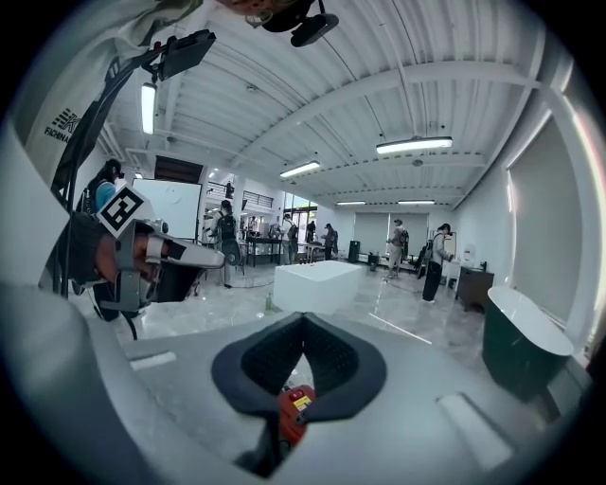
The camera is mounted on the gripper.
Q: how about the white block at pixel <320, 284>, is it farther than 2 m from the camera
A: no
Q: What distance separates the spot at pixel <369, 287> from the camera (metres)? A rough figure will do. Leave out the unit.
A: 3.1
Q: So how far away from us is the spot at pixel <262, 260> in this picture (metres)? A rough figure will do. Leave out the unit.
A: 4.4
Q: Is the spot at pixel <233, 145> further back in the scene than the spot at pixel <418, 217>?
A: no
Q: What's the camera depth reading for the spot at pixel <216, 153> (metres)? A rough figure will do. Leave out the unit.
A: 2.9
